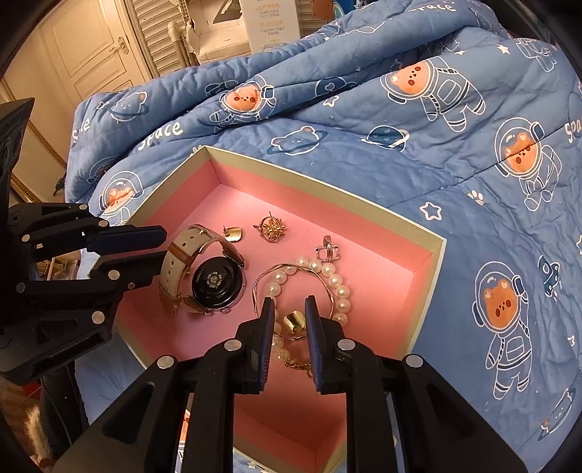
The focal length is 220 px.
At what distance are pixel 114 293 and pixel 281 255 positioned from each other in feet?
0.382

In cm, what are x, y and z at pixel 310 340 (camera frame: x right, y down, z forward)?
(0.8, 4.0, 8.7)

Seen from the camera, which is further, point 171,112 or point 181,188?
point 171,112

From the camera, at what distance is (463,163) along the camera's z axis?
0.175 meters

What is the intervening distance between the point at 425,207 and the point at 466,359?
133 mm

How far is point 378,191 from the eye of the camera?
0.188 m

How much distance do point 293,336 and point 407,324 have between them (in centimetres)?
7.0

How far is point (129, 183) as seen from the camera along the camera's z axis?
0.210 meters

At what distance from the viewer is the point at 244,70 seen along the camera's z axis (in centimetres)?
22.2

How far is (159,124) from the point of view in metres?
0.230

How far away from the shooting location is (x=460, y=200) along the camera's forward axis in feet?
0.561

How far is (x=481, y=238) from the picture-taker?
150 millimetres

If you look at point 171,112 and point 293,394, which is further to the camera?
point 171,112

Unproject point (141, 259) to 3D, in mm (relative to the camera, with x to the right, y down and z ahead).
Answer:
(-89, 8, 111)

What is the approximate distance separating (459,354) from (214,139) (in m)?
0.330

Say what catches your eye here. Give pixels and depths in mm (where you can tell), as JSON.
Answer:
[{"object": "pink-lined box", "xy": [429, 269], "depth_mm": 110}, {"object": "pearl bracelet", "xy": [338, 280]}, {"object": "gold ring", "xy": [294, 321]}, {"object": "round gold charm", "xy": [271, 227], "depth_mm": 170}, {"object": "watch", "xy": [215, 280], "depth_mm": 151}, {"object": "door", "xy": [91, 47]}]

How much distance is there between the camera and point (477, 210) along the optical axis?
0.535 ft

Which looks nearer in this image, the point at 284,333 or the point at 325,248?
the point at 284,333
